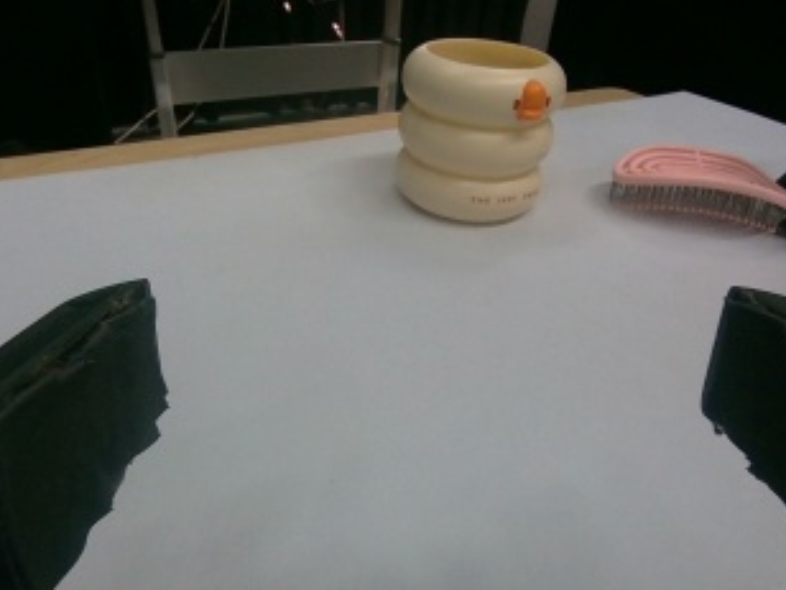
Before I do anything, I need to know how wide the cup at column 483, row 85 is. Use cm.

9.7

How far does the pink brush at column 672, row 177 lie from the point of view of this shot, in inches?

14.9

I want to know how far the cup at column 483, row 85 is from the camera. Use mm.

316

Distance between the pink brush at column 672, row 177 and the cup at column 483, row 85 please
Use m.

0.159

